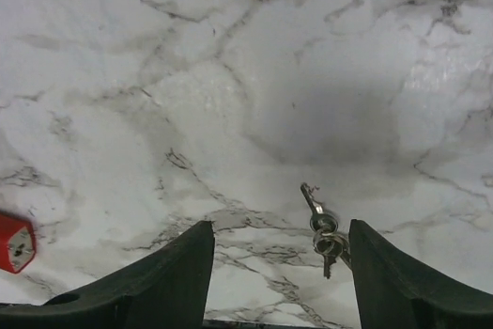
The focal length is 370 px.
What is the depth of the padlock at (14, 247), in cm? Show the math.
True span ≈ 3.5 cm
Opposite edges: (14, 217), (14, 273)
Span in pixels = 273 - 217 = 56 px
Distance = focal length · true span / span in pixels = 370 · 3.5 / 56 = 23.1 cm
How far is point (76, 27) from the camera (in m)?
0.16
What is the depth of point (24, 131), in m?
0.19
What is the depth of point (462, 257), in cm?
19.5
